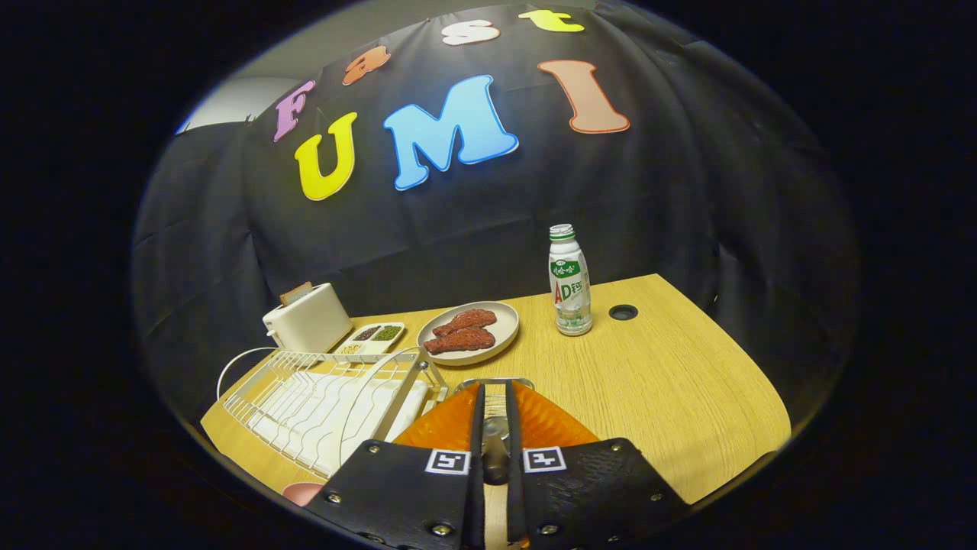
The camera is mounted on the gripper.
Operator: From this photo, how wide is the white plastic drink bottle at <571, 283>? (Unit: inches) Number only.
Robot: 2.3
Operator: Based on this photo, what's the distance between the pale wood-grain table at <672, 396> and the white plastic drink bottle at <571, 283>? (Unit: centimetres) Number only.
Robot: 22.5
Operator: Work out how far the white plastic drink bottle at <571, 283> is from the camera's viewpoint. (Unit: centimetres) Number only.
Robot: 34.4
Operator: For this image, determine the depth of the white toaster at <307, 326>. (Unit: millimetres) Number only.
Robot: 452
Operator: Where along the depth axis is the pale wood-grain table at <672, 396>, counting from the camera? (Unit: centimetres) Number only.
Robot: 20.4
